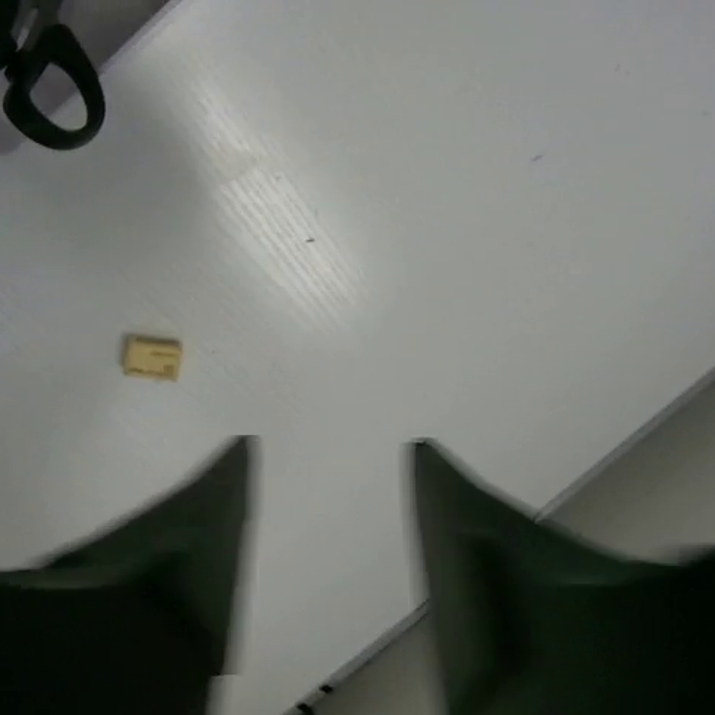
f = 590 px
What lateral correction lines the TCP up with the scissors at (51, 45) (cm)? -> 9.6 left
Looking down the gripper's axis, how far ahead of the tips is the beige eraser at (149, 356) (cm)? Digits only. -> 15.3
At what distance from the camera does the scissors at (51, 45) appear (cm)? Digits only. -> 20.0
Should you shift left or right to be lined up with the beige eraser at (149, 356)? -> left
